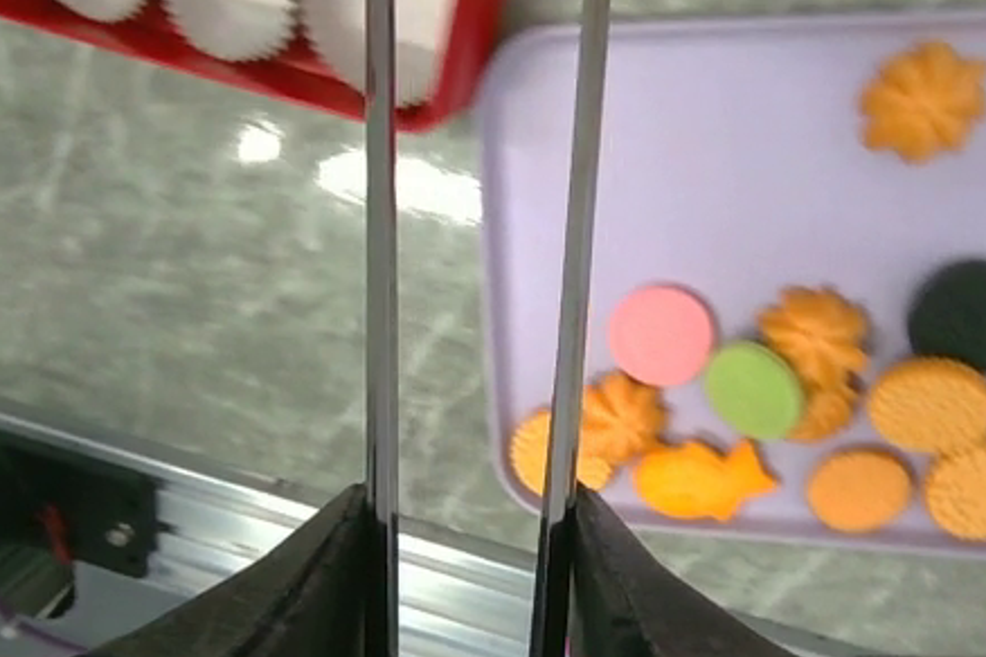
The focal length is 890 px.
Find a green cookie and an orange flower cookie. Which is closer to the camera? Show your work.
Green cookie: at (750, 385), depth: about 36.5 cm
Orange flower cookie: at (926, 100), depth: about 31.7 cm
Compare the depths: 31.7 < 36.5
Answer: orange flower cookie
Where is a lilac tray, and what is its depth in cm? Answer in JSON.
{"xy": [741, 190], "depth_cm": 35.3}
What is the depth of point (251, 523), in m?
0.49
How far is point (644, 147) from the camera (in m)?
0.35
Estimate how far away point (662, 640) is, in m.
0.08
